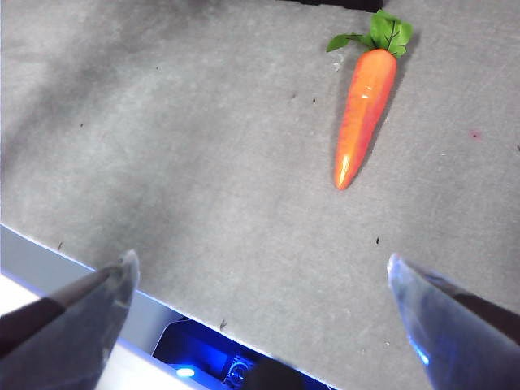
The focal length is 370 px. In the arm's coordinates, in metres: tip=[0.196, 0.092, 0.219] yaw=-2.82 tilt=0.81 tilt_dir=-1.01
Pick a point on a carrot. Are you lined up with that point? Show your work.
Carrot: at (365, 114)
Where the gripper would land if it went straight down: (319, 316)
Error right in the picture: about 0.055 m
Error up in the picture: about 0.178 m
Picture right, in the arm's axes = (cos(yaw), sin(yaw)) = (cos(-2.82), sin(-2.82)) = (-0.949, -0.316)
Picture up, in the arm's axes = (-sin(yaw), cos(yaw)) = (0.316, -0.949)
Move = error right * picture right + error up * picture up = 0.055 * (-0.949, -0.316) + 0.178 * (0.316, -0.949) = (0.004, -0.186) m
Target = tip + move = (0.196, 0.092) + (0.004, -0.186) = (0.200, -0.094) m
Distance to move = sqrt(0.004^2 + (-0.186)^2) = 0.186 m
Lined up (within 0.02 m)? 0.186 >= 0.02, so no
